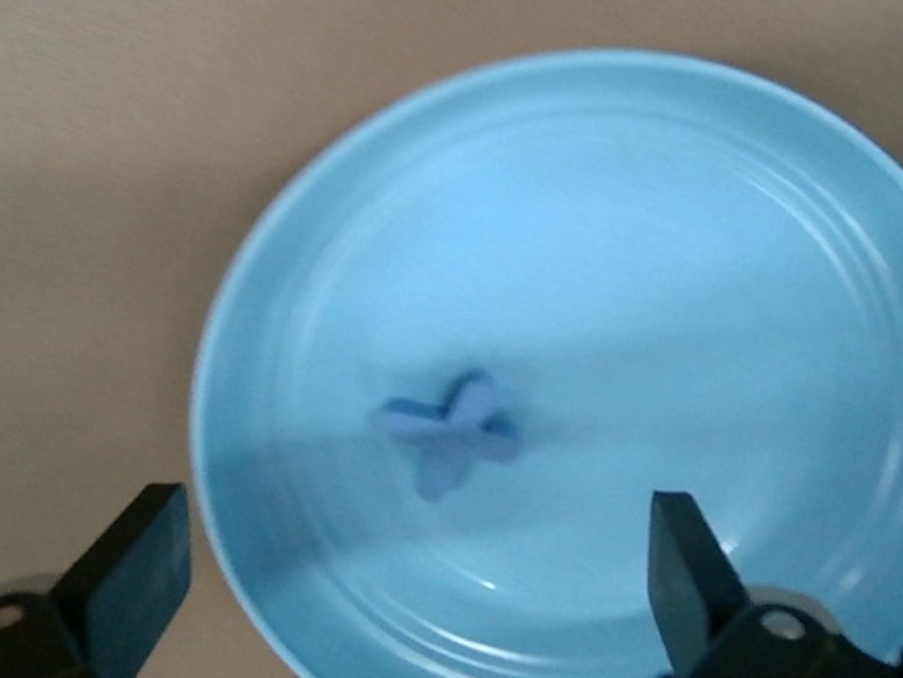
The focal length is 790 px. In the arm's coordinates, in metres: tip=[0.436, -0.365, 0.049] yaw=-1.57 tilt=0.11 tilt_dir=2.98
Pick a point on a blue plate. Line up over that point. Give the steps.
Blue plate: at (697, 293)
Going straight down, the gripper lands at: (433, 432)
Error right in the picture ≈ 0.069 m
Error up in the picture ≈ 0.035 m
Picture right, in the arm's axes = (cos(yaw), sin(yaw)) = (cos(-1.57), sin(-1.57)) = (0.001, -1.000)
Picture up, in the arm's axes = (-sin(yaw), cos(yaw)) = (1.000, 0.001)
Move = error right * picture right + error up * picture up = 0.069 * (0.001, -1.000) + 0.035 * (1.000, 0.001) = (0.035, -0.069) m
New position = tip + move = (0.436, -0.365) + (0.035, -0.069) = (0.471, -0.434) m
Distance to move = sqrt(0.035^2 + (-0.069)^2) = 0.077 m
Lined up before the move (within 0.02 m)? 0.077 >= 0.02, so no
